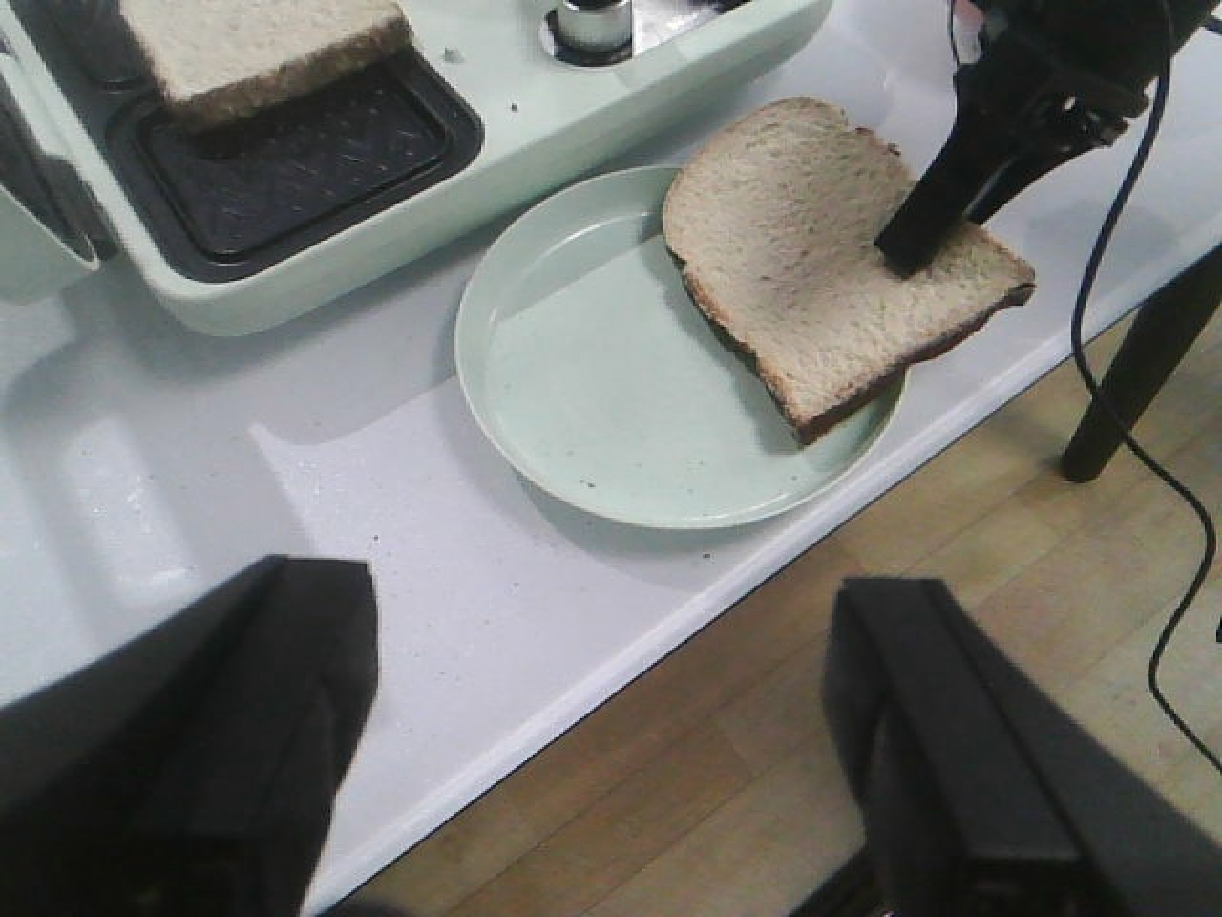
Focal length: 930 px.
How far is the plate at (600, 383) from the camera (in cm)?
40.3
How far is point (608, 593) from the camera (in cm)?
34.6
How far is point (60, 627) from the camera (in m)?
0.345
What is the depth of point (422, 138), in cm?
39.8
